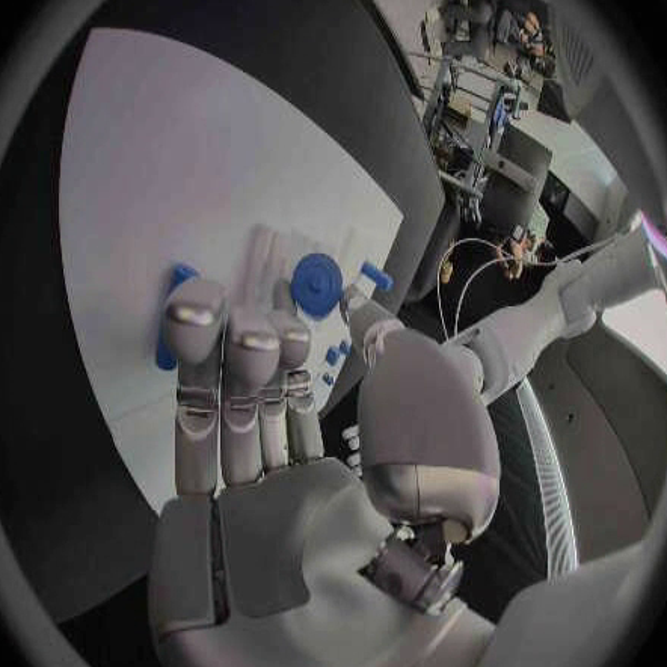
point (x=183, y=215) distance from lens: 8.3 cm
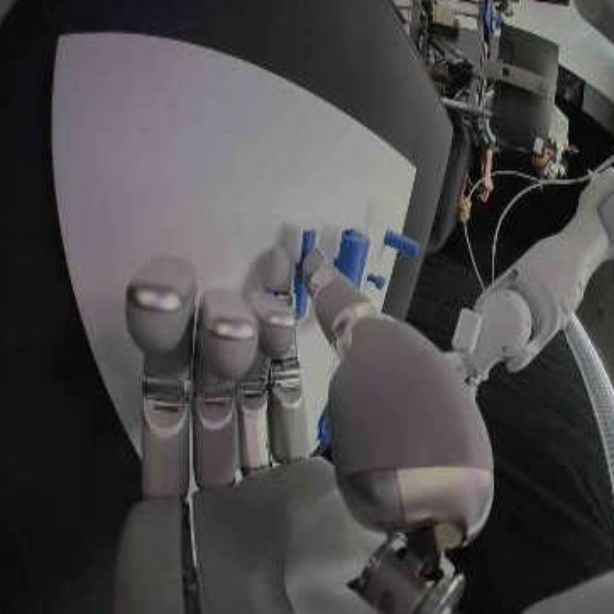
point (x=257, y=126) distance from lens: 10.1 cm
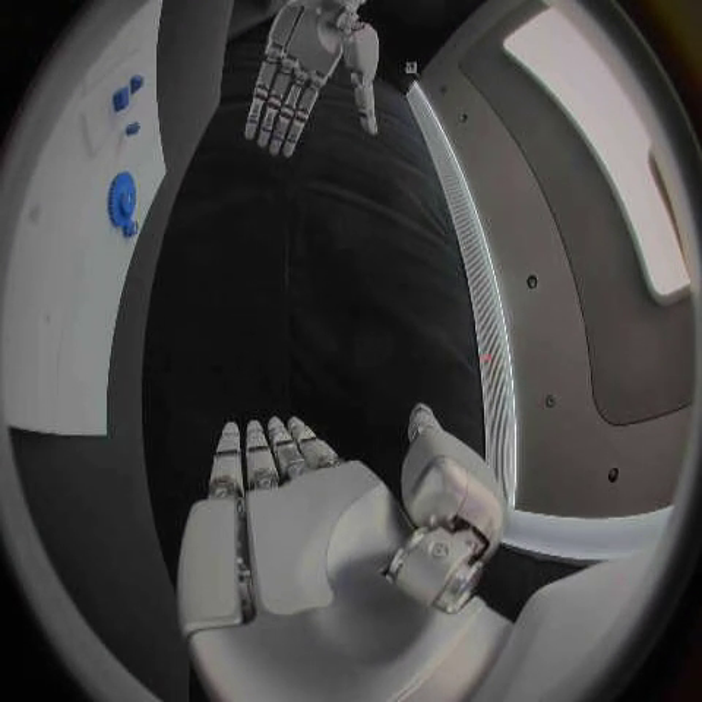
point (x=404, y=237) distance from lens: 93.9 cm
